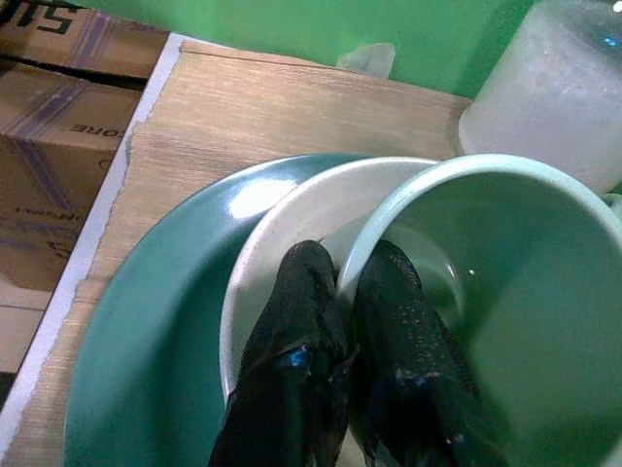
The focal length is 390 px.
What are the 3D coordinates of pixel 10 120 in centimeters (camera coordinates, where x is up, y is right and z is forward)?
(13.7, -37.9, 49.4)

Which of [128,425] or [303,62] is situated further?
[303,62]

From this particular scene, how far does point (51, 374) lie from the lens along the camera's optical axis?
0.162m

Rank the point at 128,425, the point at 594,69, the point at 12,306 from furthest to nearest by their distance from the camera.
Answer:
the point at 12,306
the point at 594,69
the point at 128,425

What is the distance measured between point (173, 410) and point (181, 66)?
0.226 m

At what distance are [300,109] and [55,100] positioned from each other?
0.432m

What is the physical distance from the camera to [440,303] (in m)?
0.145

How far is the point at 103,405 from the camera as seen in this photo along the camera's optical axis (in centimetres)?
13.9

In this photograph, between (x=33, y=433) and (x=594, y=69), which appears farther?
(x=594, y=69)

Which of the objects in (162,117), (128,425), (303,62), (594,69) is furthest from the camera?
(303,62)

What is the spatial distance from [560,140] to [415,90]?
0.396 feet

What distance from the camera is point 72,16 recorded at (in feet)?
2.007

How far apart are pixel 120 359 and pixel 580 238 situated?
15.3 cm

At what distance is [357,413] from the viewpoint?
0.066m

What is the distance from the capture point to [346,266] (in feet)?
0.254

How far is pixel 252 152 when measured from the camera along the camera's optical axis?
0.240 metres

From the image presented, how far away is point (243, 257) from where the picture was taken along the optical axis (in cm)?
13.2

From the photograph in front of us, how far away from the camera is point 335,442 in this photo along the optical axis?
6.2cm

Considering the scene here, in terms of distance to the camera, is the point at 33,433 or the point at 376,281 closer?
the point at 376,281

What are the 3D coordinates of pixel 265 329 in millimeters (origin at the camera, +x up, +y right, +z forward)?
(-16, -8, 64)

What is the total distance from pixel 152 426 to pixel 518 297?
5.35 inches

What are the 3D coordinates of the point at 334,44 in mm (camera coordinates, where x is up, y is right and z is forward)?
(138, 17, 293)

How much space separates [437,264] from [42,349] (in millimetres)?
169
